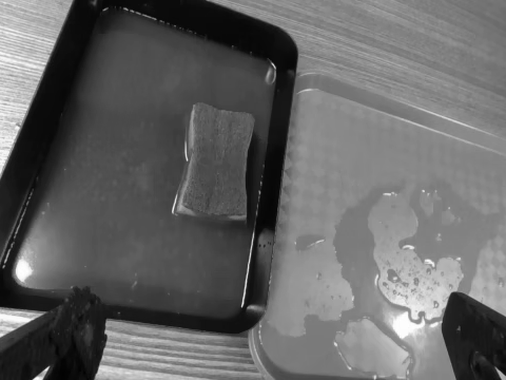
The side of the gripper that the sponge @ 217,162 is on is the left.
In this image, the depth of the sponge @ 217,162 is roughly 27.5 centimetres.
